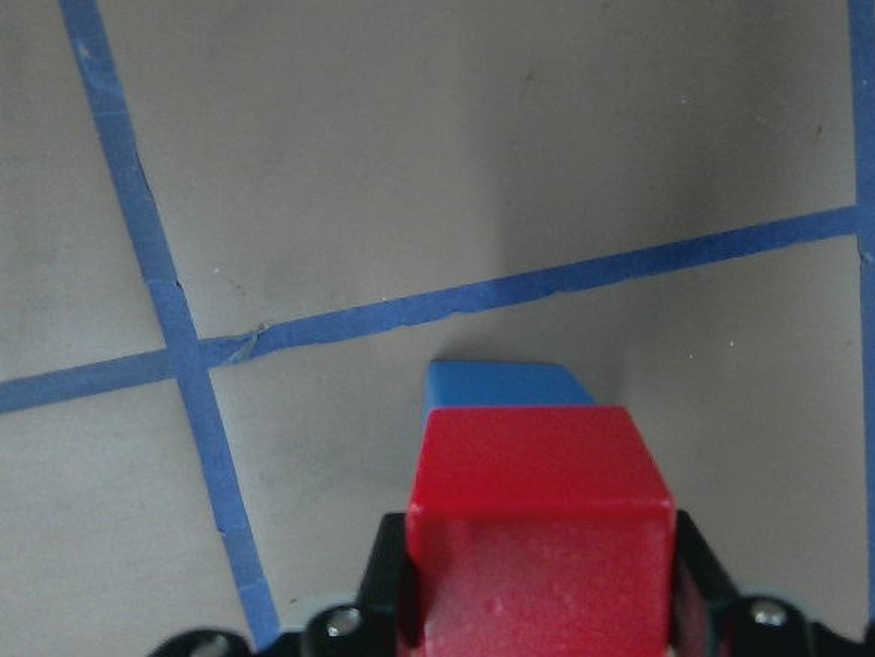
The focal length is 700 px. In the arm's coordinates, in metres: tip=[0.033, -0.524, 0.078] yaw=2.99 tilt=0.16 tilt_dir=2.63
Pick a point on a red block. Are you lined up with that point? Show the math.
Red block: at (540, 521)
Where the gripper would land: (532, 548)
Offset right in the image ≈ -0.004 m
Offset up in the image ≈ 0.019 m
Image right, in the arm's axes = (cos(yaw), sin(yaw)) = (cos(2.99), sin(2.99)) = (-0.989, 0.151)
Image up, in the arm's axes = (-sin(yaw), cos(yaw)) = (-0.151, -0.989)
Move = offset right * image right + offset up * image up = -0.004 * (-0.989, 0.151) + 0.019 * (-0.151, -0.989) = (0.001, -0.019) m
Target = tip + move = (0.033, -0.524) + (0.001, -0.019) = (0.034, -0.543) m
Distance to move = sqrt(0.001^2 + (-0.019)^2) = 0.019 m
Lined up (within 0.02 m)? 0.019 < 0.02, so yes
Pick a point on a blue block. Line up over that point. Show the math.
Blue block: at (456, 383)
Where the gripper would land: (532, 548)
Offset right in the image ≈ -0.010 m
Offset up in the image ≈ 0.022 m
Image right, in the arm's axes = (cos(yaw), sin(yaw)) = (cos(2.99), sin(2.99)) = (-0.989, 0.151)
Image up, in the arm's axes = (-sin(yaw), cos(yaw)) = (-0.151, -0.989)
Move = offset right * image right + offset up * image up = -0.010 * (-0.989, 0.151) + 0.022 * (-0.151, -0.989) = (0.007, -0.023) m
Target = tip + move = (0.033, -0.524) + (0.007, -0.023) = (0.040, -0.547) m
Distance to move = sqrt(0.007^2 + (-0.023)^2) = 0.024 m
Lined up to begin with (within 0.02 m)? 0.024 >= 0.02, so no
